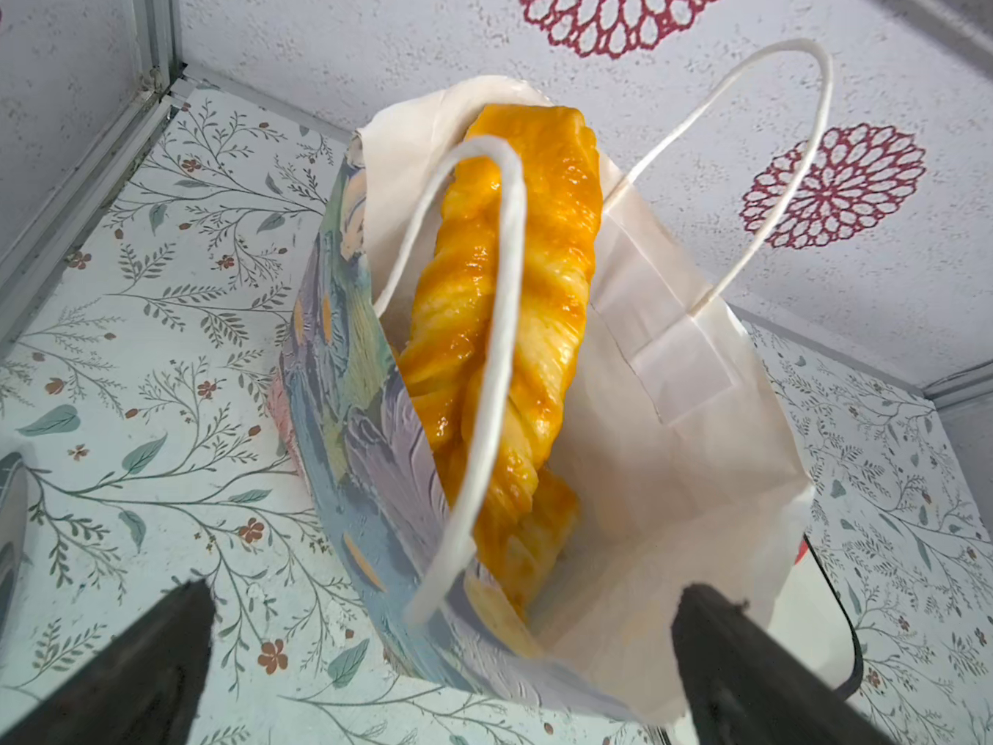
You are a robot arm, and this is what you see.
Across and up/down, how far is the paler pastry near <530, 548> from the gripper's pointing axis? It's 0.043 metres right and 0.119 metres down.
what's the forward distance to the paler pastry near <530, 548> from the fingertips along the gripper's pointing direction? Roughly 0.118 metres.
